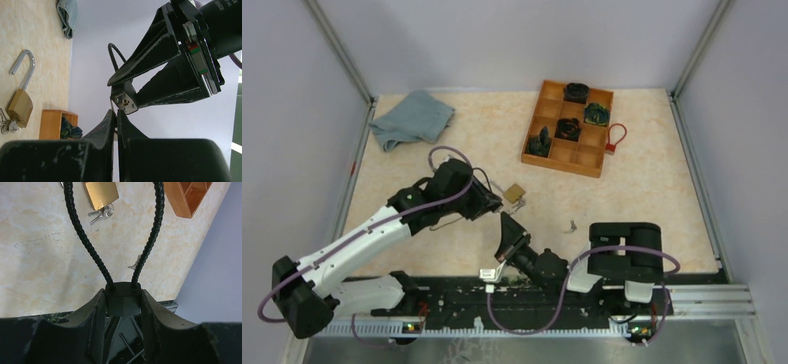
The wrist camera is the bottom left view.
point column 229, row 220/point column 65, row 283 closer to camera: point column 65, row 283
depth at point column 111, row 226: 12.1in
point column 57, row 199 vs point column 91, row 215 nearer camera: point column 57, row 199
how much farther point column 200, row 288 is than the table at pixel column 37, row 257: 18.2in
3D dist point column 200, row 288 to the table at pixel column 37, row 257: 27.4in
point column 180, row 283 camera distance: 27.2in
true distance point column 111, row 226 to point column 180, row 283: 19.9in
